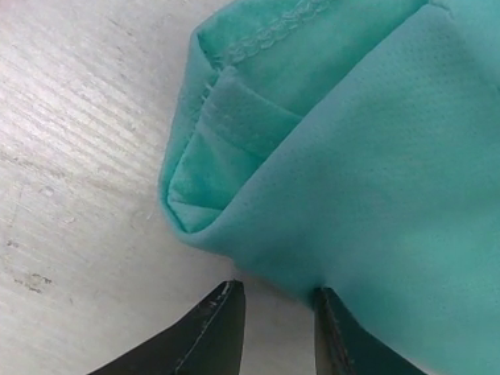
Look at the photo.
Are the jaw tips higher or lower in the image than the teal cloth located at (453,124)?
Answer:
lower
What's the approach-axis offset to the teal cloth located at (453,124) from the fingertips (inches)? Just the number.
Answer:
1.0
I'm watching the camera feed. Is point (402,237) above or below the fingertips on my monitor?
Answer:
above
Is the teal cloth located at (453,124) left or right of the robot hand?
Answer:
right
